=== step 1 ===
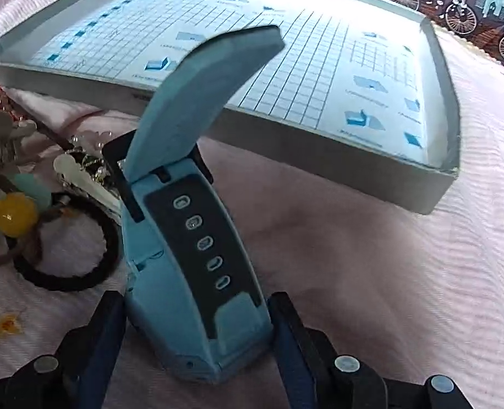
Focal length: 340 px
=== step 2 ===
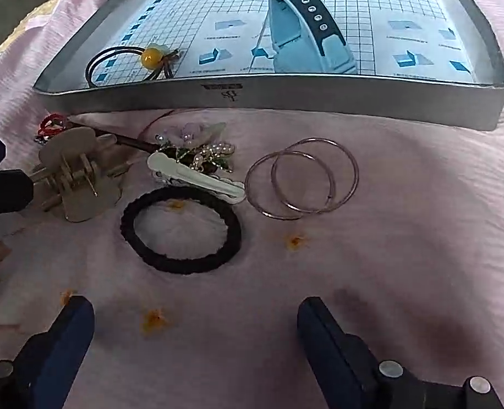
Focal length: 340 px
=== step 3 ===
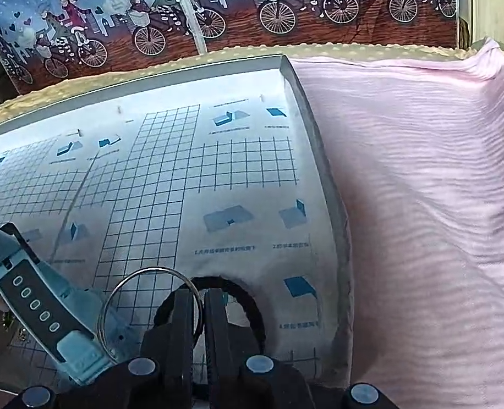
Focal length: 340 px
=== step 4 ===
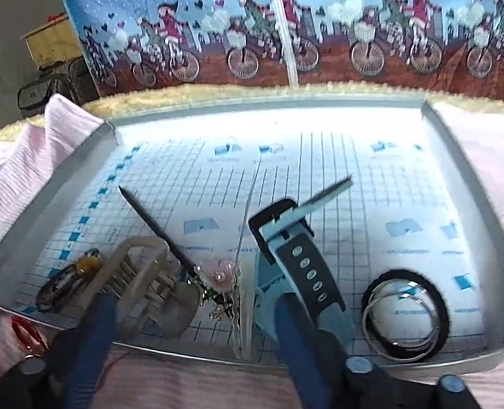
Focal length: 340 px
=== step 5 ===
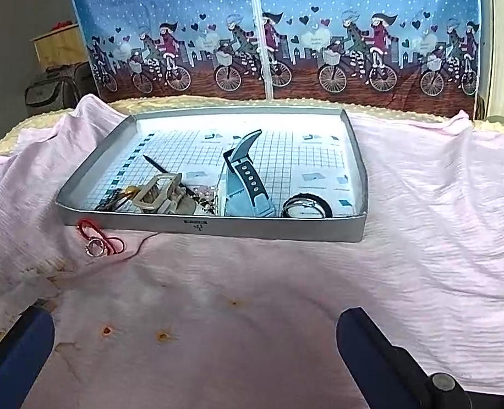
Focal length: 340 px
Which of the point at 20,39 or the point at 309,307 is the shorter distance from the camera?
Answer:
point at 309,307
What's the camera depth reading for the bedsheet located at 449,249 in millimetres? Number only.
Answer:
281
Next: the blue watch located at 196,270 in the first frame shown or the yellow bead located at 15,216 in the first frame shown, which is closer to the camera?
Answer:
blue watch
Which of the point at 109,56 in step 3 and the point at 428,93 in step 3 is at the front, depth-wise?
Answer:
point at 428,93 in step 3
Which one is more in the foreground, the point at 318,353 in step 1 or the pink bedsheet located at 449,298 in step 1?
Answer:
point at 318,353 in step 1
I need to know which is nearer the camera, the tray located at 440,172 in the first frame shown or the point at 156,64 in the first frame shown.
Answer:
tray located at 440,172 in the first frame shown
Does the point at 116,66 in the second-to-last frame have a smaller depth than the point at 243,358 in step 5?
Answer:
No.
